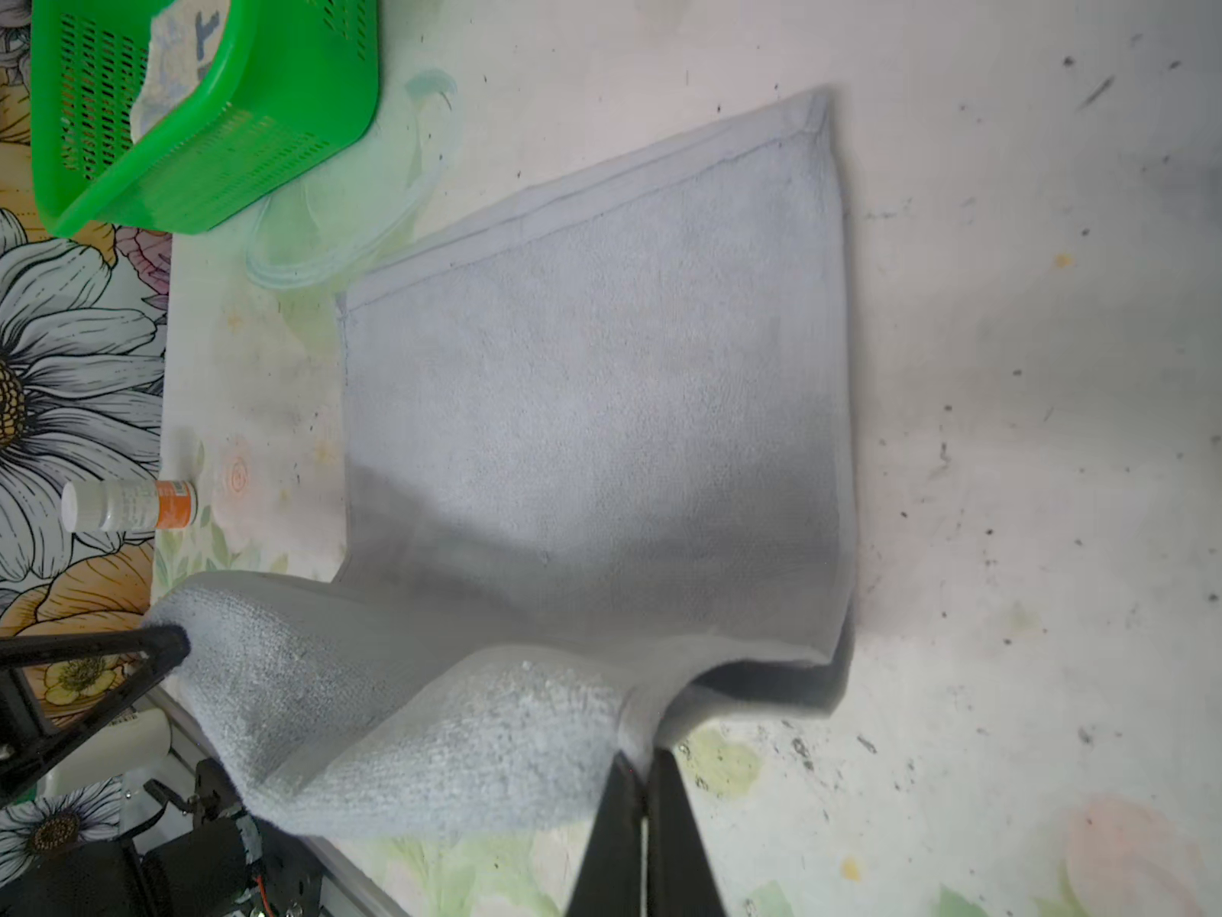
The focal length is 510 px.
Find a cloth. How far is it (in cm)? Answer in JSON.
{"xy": [599, 418], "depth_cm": 26.4}
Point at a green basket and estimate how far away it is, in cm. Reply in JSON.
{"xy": [284, 103], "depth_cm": 31.6}
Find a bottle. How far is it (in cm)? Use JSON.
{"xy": [101, 504], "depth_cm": 44.6}
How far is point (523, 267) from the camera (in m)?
0.29
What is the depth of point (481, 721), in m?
0.12
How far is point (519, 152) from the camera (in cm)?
29.2
